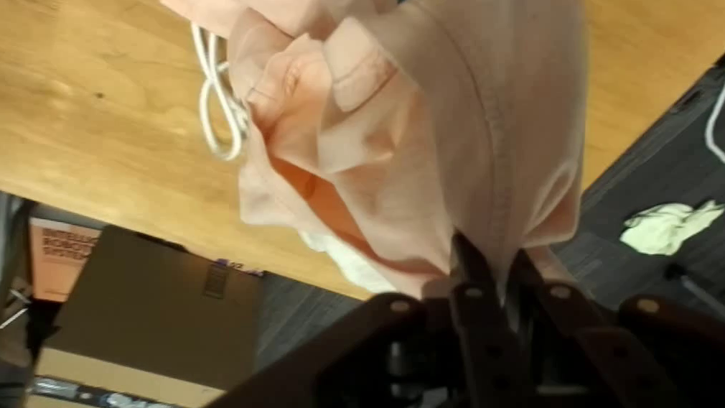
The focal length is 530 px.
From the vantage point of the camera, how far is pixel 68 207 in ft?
1.79

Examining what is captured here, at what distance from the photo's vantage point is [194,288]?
103.2 cm

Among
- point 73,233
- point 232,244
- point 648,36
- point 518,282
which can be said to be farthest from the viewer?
point 73,233

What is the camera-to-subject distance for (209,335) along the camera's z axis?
0.96 m

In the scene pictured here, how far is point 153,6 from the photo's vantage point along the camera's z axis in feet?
1.34

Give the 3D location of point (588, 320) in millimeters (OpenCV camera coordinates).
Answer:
(49, 25, 112)

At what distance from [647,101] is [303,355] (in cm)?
46.4

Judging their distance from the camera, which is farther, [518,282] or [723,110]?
[723,110]

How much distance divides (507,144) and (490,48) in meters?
0.03

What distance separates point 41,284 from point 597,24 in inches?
45.25

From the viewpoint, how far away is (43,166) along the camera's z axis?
51.2cm

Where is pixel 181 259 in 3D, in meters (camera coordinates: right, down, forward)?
(-0.358, 0.110, 1.071)

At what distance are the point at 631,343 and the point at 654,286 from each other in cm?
215.3

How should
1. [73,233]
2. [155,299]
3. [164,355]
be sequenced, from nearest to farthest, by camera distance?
[164,355] < [155,299] < [73,233]

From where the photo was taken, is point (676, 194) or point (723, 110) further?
point (676, 194)

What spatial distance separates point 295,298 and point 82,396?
1.04 m

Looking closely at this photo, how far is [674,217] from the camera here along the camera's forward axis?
1693 mm

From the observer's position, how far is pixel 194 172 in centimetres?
51.5

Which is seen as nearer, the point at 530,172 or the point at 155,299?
the point at 530,172

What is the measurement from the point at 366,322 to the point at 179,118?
409 mm

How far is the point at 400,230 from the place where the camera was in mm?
171

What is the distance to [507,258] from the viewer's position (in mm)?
149

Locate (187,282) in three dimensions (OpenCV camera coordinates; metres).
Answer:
(-0.334, 0.151, 1.033)
